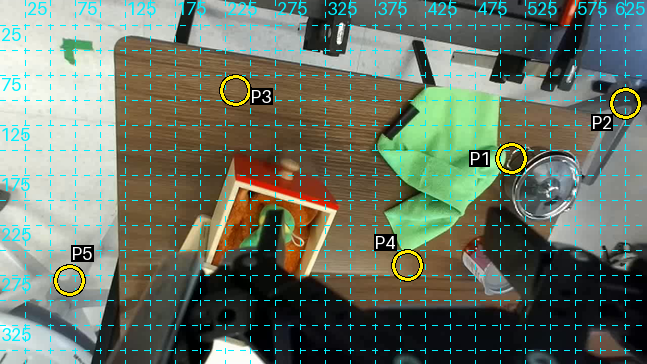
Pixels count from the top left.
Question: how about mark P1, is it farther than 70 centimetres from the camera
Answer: no

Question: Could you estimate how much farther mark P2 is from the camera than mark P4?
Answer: around 69.1 centimetres

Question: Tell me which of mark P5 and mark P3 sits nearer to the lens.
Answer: mark P3

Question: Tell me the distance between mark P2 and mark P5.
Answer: around 193.3 centimetres

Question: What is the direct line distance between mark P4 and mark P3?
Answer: around 34.9 centimetres

